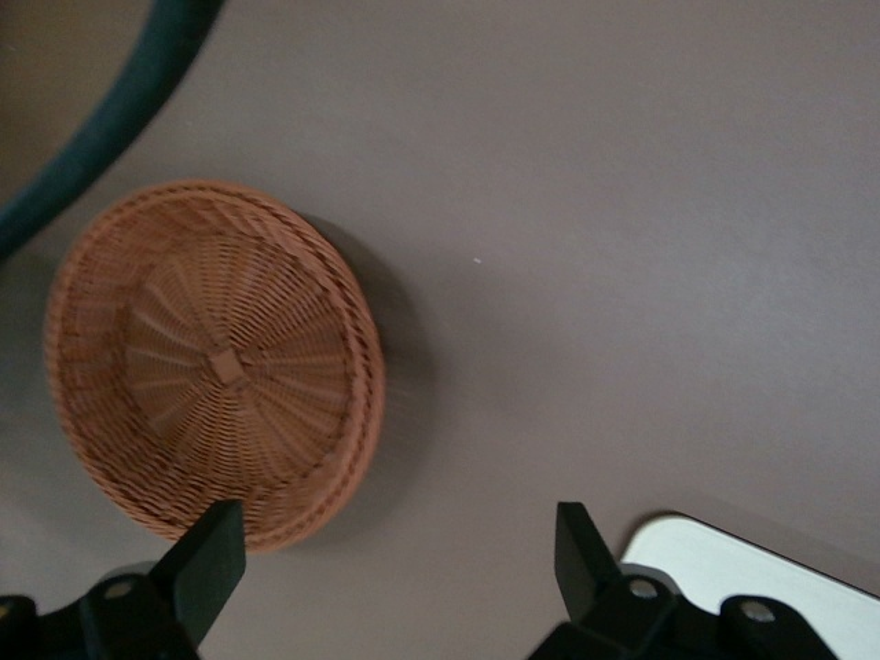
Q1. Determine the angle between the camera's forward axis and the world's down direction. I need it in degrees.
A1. 15°.

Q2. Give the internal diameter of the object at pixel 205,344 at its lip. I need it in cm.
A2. 27.1 cm.

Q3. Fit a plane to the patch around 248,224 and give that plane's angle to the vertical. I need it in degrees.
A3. 31°.

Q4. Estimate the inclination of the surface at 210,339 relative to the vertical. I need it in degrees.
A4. 86°.

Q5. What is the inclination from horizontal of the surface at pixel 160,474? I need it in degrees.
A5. 56°.

